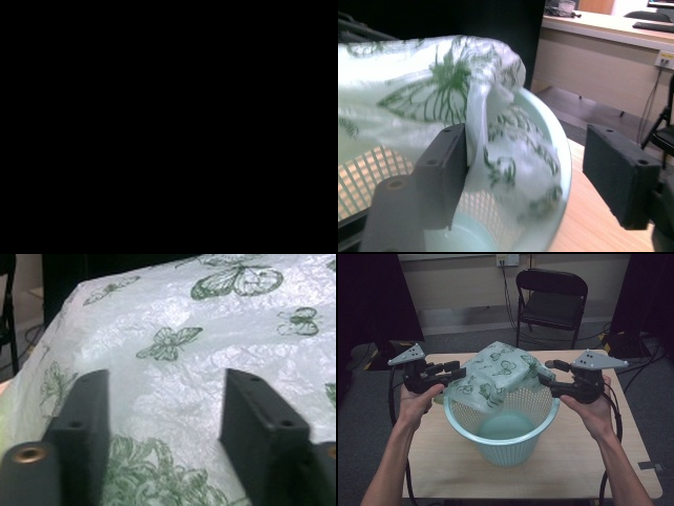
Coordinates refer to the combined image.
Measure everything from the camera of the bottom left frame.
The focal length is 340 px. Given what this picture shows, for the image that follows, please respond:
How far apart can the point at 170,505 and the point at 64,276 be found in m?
1.63

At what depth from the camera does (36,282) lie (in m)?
1.84

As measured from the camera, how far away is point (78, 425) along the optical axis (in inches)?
2.88

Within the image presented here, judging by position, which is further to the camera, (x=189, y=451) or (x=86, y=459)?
(x=189, y=451)

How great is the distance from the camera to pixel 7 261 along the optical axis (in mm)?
975

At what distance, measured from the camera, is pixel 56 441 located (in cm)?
7.1

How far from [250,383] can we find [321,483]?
34mm

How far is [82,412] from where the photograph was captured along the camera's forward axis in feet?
0.25

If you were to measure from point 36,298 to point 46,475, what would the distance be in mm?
2234

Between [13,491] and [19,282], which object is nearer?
[13,491]

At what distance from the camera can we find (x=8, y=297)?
111.5 centimetres

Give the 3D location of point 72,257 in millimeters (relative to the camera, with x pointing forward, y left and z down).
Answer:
(1523, 443, -564)

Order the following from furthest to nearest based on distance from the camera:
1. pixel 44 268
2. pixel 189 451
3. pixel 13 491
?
pixel 44 268, pixel 189 451, pixel 13 491

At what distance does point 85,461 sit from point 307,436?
0.05m

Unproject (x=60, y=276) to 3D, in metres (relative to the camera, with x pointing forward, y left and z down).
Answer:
(1.541, 0.507, -0.484)

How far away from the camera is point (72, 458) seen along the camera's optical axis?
0.07m

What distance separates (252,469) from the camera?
81 millimetres
